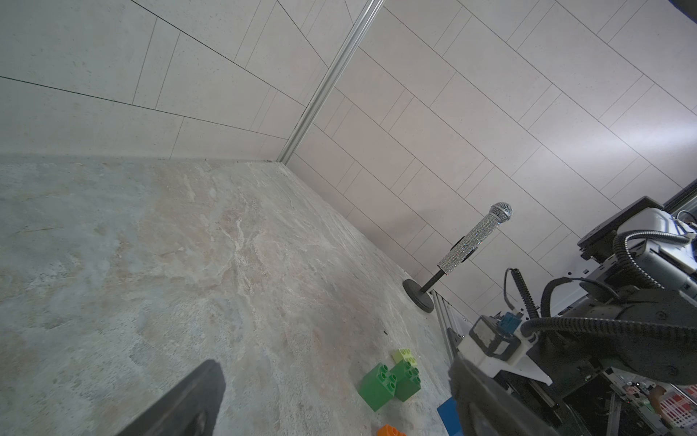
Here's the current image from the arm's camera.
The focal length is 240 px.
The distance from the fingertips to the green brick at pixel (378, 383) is 26.9 centimeters.
